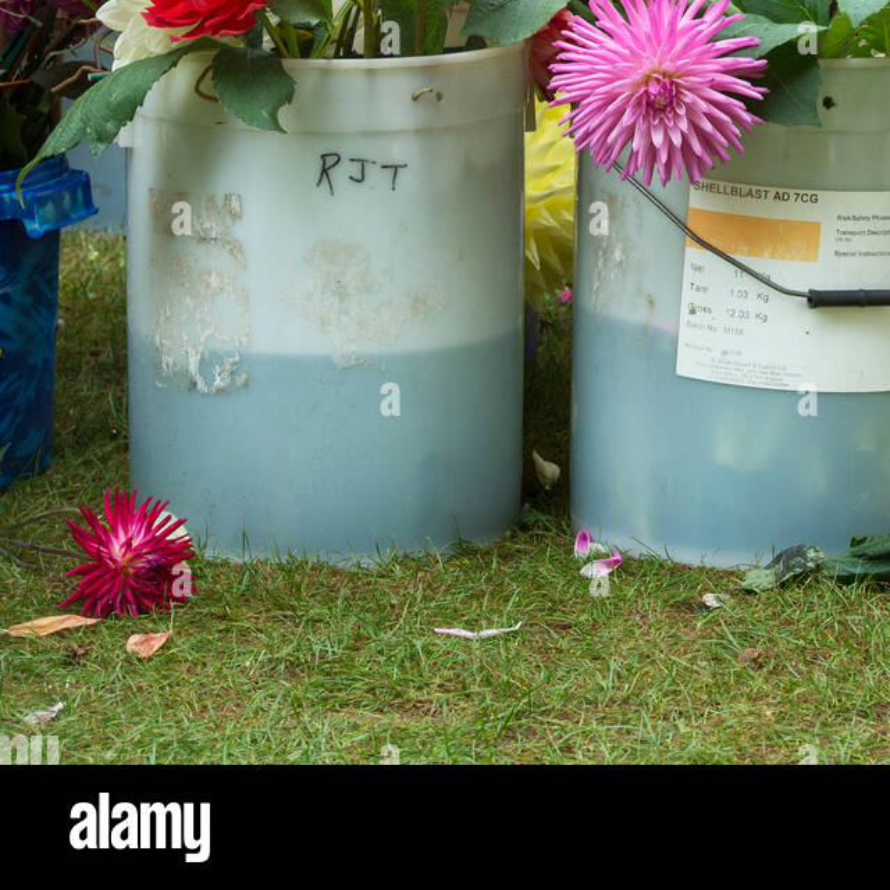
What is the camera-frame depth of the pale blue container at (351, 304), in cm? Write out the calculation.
Edges: (325, 61), (325, 561)
Real size across the line of sight ≈ 35.6 cm
Apparent size = 561 - 61 = 500 px
Focal length ≈ 5230 px
Distance from the camera = focal length * real size / apparent size = 5230 * 35.6 / 500 = 372.4 cm
